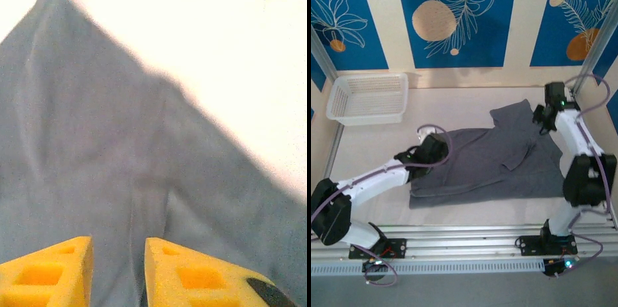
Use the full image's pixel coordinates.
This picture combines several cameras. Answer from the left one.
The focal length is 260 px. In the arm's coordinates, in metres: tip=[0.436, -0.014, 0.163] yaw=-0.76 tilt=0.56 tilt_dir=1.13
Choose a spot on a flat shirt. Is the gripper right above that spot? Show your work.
Flat shirt: at (84, 143)
Spot straight below the gripper: (149, 203)
Error right in the picture ≈ -0.063 m
Error up in the picture ≈ 0.056 m
Picture right, in the arm's axes = (cos(yaw), sin(yaw)) = (cos(-0.76), sin(-0.76)) = (0.725, -0.689)
Picture up, in the arm's axes = (-sin(yaw), cos(yaw)) = (0.689, 0.725)
Move = error right × picture right + error up × picture up = -0.063 × (0.725, -0.689) + 0.056 × (0.689, 0.725) = (-0.007, 0.084) m
New position = tip + move = (0.436, -0.014) + (-0.007, 0.084) = (0.429, 0.070) m
Distance to move = √((-0.007)² + 0.084²) = 0.084 m
Lined up (within 0.02 m)? 0.084 ≥ 0.02, so no
